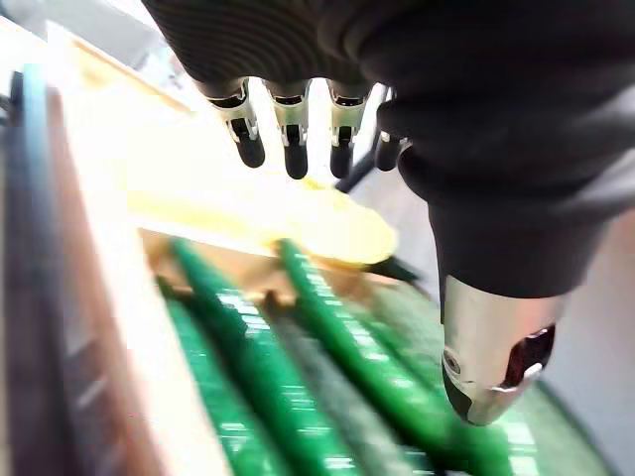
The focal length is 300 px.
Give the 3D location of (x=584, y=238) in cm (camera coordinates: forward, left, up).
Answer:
(6.2, -5.4, 0.2)

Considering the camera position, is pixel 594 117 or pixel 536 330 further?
pixel 536 330

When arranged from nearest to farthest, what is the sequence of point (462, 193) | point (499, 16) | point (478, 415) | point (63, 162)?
point (499, 16) < point (462, 193) < point (478, 415) < point (63, 162)

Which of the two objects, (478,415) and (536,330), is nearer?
(536,330)

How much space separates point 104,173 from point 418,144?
0.577 ft

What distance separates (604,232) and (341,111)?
12.0 cm

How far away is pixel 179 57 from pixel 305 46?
0.036 metres

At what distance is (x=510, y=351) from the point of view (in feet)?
0.290

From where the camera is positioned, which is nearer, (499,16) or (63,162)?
(499,16)

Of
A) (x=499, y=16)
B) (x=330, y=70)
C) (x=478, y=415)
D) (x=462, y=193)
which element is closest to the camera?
(x=499, y=16)

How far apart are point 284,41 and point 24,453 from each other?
5.87 inches

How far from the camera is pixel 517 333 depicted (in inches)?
3.27

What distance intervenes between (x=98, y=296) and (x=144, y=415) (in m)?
0.053

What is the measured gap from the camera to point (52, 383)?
108 millimetres

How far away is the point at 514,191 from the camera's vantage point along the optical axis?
5.8 centimetres

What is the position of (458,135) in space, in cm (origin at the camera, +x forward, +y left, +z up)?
(5.3, -2.4, 2.0)

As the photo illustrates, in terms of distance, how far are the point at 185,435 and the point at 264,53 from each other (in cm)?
11.4

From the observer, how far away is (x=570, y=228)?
2.36 inches

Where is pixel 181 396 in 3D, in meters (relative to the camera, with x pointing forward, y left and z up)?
(0.103, 0.050, -0.051)

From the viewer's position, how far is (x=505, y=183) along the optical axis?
57 mm

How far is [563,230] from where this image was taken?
60mm

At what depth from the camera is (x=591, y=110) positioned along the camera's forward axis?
4.5cm

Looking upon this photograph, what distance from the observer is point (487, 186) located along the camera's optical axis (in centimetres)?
5.9
